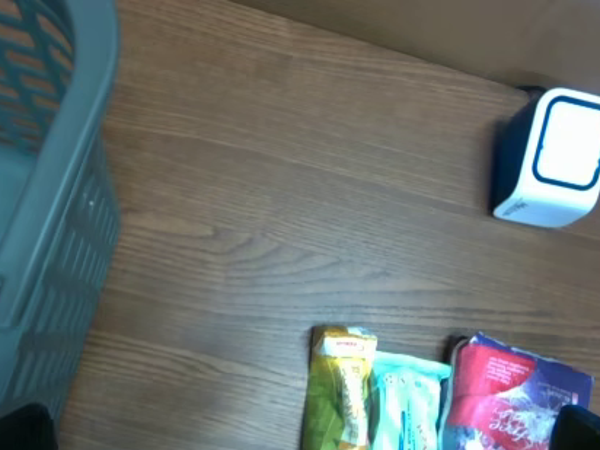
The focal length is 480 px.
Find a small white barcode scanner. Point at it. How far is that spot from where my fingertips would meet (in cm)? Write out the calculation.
Where the fingertips would meet: at (289, 430), depth ≈ 9.5 cm
Small white barcode scanner: at (559, 136), depth ≈ 46.2 cm
Ahead = object depth - fingertip depth = 46.2 - 9.5 = 36.7 cm
Right of the fingertips ≈ 26.2 cm
Down from the fingertips ≈ -15.9 cm
Total distance = √(ahead² + right² + down²) = √(36.7² + 26.2² + (-15.9)²) = 47.8 cm
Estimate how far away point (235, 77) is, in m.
0.503
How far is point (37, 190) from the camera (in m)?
0.180
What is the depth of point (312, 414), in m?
0.443
